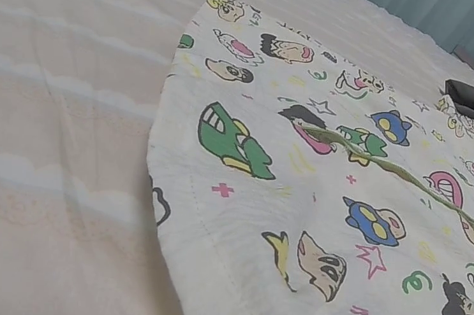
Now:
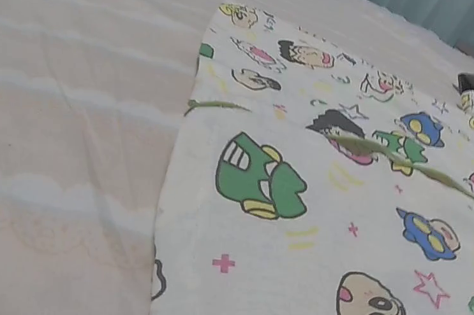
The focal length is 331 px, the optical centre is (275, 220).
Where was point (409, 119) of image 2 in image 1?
[379, 117]
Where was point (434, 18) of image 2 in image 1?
[429, 21]
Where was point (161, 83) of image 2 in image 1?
[137, 73]
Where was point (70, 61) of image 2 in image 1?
[55, 49]
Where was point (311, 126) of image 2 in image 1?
[279, 113]
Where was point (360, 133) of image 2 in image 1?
[323, 126]
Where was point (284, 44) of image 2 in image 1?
[266, 37]
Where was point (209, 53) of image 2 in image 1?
[189, 44]
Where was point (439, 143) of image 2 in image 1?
[404, 141]
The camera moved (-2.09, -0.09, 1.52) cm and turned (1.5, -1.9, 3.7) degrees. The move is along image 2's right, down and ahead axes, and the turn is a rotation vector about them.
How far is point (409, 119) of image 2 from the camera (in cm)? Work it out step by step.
Match in image 1: (379, 117)
Lens distortion: too large to triangulate
Depth by eye ≈ 31.3 cm
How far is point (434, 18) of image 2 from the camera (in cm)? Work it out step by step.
Match in image 1: (429, 21)
Lens distortion: too large to triangulate
Depth by eye ≈ 142.8 cm
